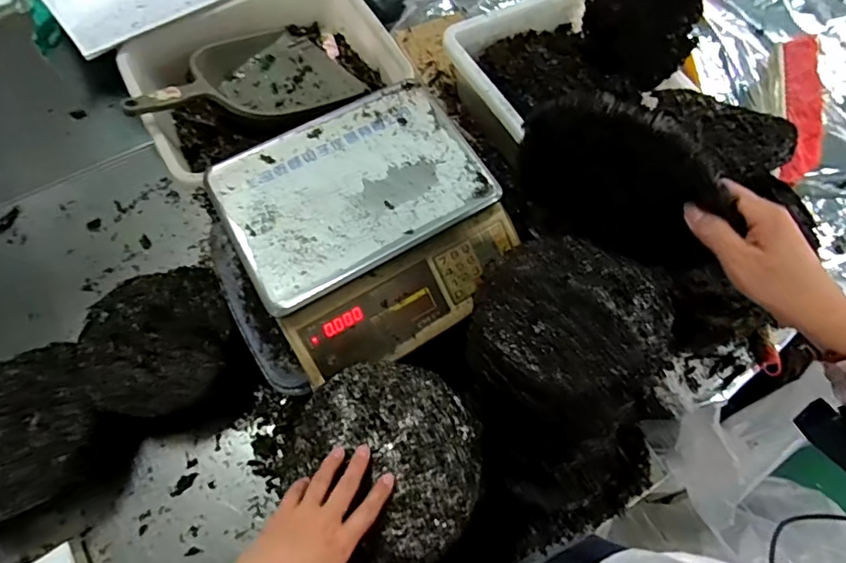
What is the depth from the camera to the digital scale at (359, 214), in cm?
69.7
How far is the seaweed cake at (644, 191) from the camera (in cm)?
44.5
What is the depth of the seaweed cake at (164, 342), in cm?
76.4
